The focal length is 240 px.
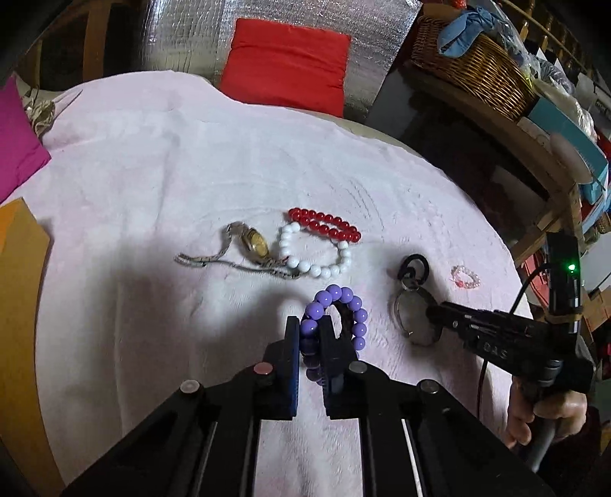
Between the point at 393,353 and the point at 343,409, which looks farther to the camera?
the point at 393,353

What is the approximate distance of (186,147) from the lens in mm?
269

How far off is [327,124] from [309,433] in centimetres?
53.9

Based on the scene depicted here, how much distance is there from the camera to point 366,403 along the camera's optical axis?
6.1cm

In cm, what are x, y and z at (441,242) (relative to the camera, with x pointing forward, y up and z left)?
(30.2, 3.0, -20.1)

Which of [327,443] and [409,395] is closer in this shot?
[409,395]

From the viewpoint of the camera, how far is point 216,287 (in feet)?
0.550

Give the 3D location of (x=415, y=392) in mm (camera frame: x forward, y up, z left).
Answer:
(66, -45, -39)

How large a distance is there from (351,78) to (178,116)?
745 millimetres

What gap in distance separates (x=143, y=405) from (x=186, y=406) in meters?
0.094

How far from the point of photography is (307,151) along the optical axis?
334 mm

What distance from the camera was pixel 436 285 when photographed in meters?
0.239

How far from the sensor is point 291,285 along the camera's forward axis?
0.187m

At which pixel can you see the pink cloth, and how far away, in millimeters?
(191, 161), 252 millimeters

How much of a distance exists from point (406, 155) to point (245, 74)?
0.512 metres

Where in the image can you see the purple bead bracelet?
[340, 317]

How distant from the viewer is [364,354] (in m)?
0.168

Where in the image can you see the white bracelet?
[317,249]

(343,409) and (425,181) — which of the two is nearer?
(343,409)

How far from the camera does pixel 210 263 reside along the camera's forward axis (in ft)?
0.582
